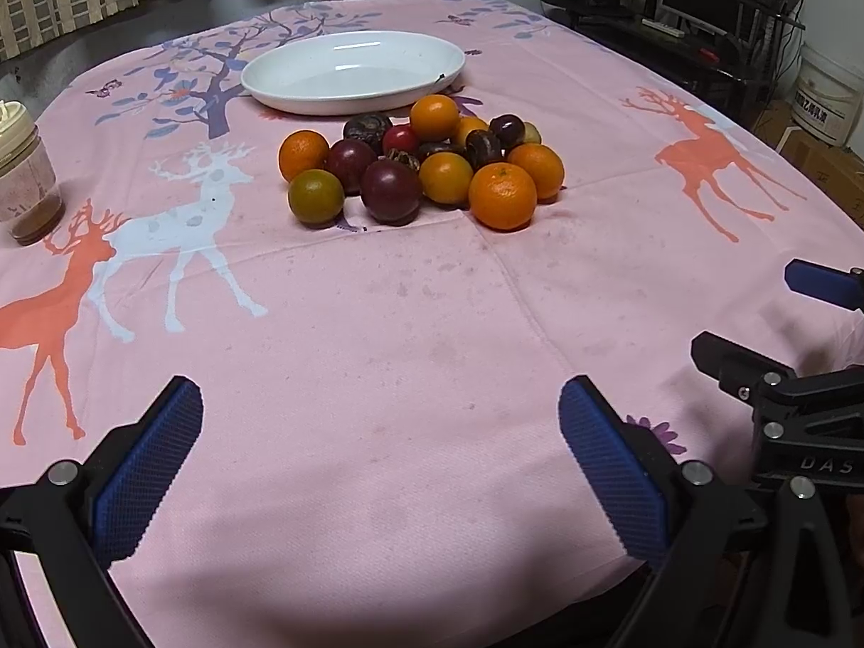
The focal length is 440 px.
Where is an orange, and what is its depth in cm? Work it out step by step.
Location: (501, 190)
Endpoints: (471, 184), (535, 208)
Span in pixels = √((535 - 471)² + (208 - 184)²) = 68 px
Physical span ≈ 4.5 cm
Distance from the camera = focal length × physical span / span in pixels = 440 × 4.5 / 68 = 29.1 cm
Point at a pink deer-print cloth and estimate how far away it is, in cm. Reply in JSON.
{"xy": [379, 502], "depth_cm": 15.9}
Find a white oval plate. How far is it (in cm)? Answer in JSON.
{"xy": [343, 72], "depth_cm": 51.0}
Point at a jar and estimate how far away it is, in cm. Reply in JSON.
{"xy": [12, 136], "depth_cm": 26.4}
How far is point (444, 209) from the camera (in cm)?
30.7
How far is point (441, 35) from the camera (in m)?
0.62
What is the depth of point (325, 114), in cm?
39.8
